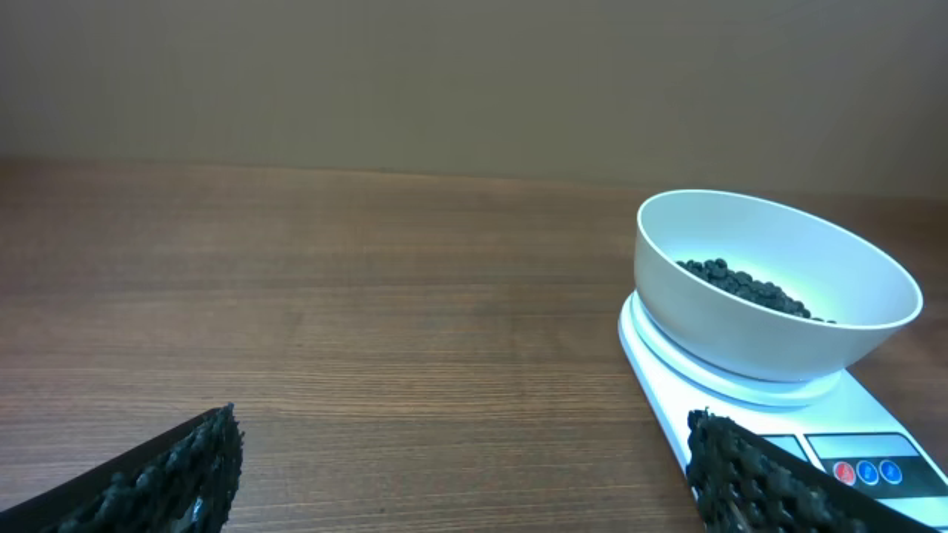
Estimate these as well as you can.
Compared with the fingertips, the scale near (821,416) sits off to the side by 0.216 meters to the right.
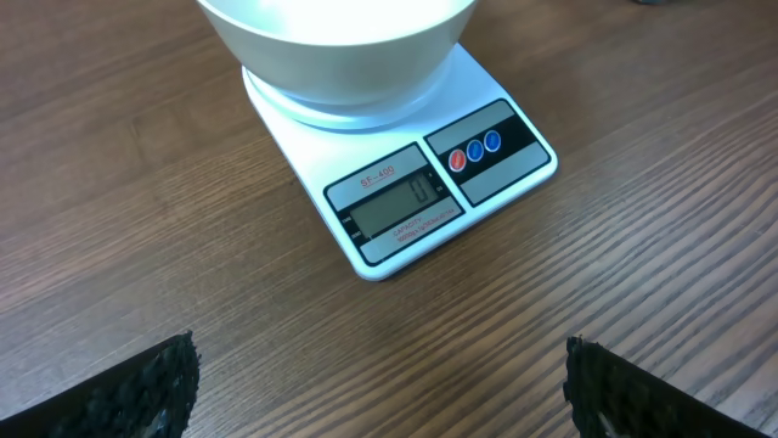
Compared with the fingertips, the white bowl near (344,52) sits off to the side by 0.020 meters to the left.
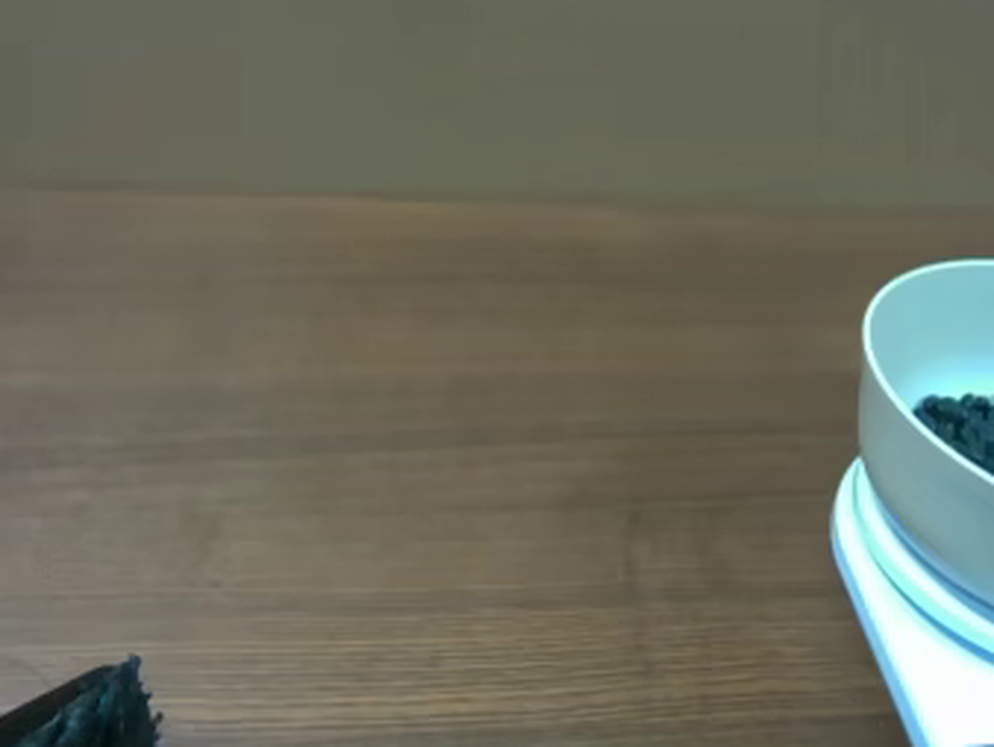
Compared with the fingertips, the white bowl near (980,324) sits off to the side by 0.151 meters to the right.
